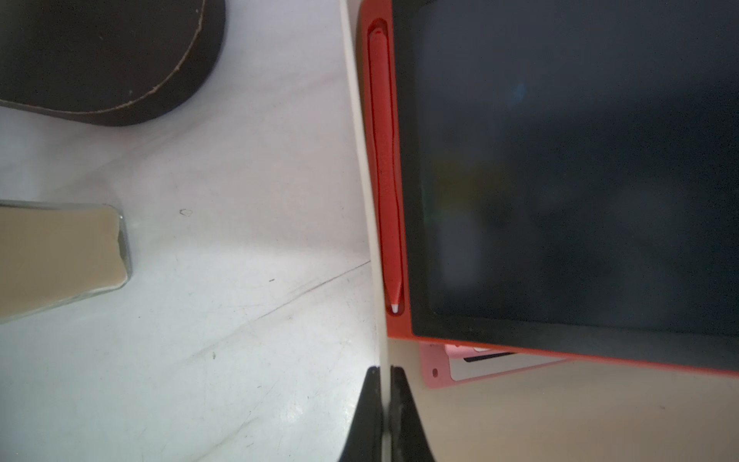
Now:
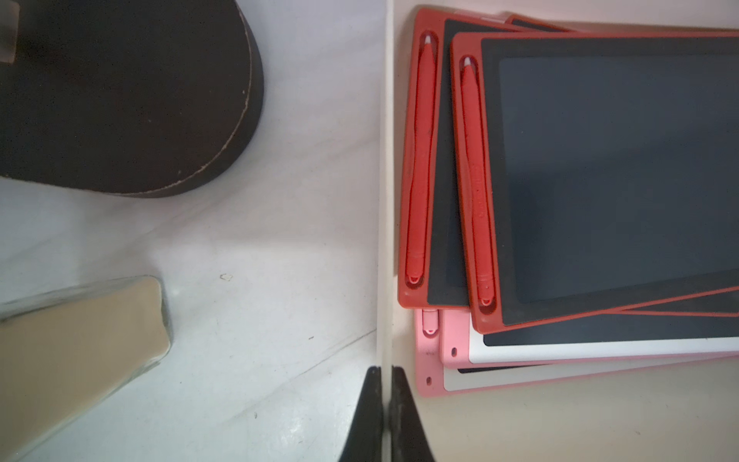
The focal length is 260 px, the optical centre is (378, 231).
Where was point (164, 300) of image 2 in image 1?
[122, 232]
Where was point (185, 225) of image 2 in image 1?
[145, 157]
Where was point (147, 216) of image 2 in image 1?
[108, 146]
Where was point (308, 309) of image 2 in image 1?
[269, 251]
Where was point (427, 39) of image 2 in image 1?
out of view
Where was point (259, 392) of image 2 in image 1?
[218, 332]
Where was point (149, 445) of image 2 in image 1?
[107, 377]
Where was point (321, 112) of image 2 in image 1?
[286, 44]
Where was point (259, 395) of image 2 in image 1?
[218, 336]
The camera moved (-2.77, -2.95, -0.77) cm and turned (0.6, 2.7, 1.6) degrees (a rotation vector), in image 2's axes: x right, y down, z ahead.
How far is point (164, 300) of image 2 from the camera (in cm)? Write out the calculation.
In image 1: (122, 232)
Lens distortion: small
Without the rotation = (122, 232) rotated by (-0.6, -2.7, -1.6) degrees = (97, 243)
Shift in x = 97 - 164 = -67 px
Pixels from centre = 97 - 378 = -281 px
Depth = (focal length * move right - pixels from centre * move ahead) / shift = (260 * (-2.77) - (-281) * (-0.77)) / (-67) = (-720.2 - 216.37) / (-67) = -936.57 / (-67) = 14.0 cm
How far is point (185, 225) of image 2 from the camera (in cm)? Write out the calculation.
In image 1: (145, 157)
Lens distortion: small
Without the rotation = (145, 157) rotated by (-0.6, -2.7, -1.6) degrees = (121, 164)
Shift in x = 121 - 185 = -64 px
Pixels from centre = 121 - 378 = -257 px
Depth = (focal length * move right - pixels from centre * move ahead) / shift = (260 * (-2.77) - (-257) * (-0.77)) / (-64) = (-720.2 - 197.89) / (-64) = -918.09 / (-64) = 14.3 cm
